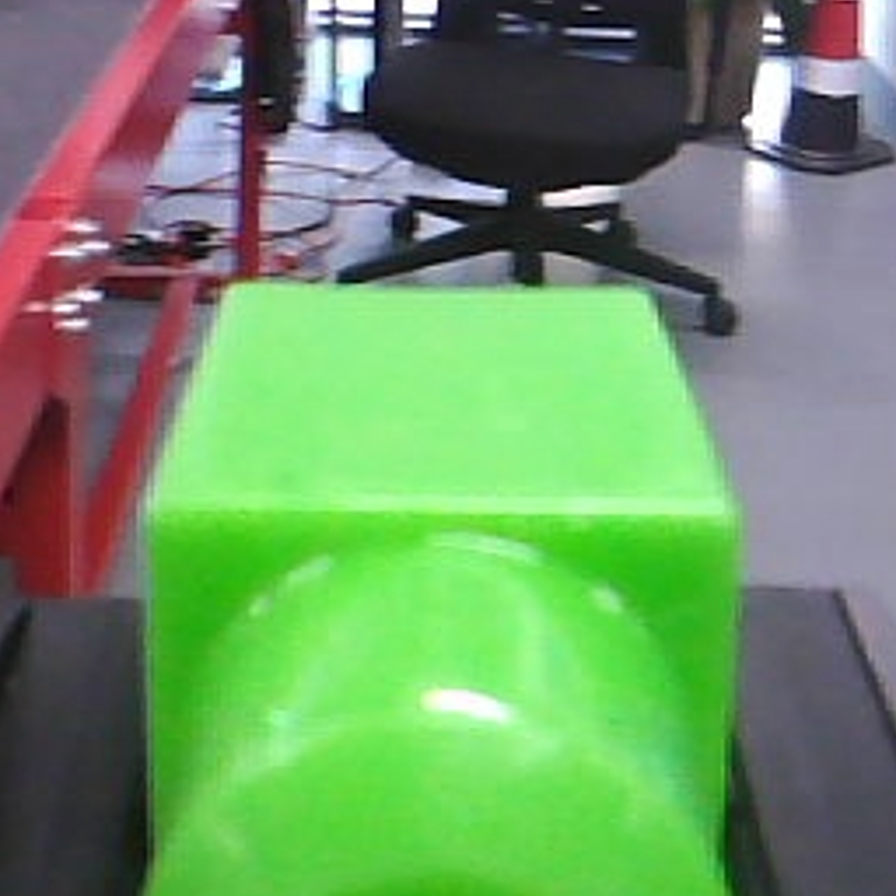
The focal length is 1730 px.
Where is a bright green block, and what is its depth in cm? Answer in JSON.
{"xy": [446, 516], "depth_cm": 8.8}
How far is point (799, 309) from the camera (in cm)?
267.5
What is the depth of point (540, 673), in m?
0.08
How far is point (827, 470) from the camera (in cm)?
222.8
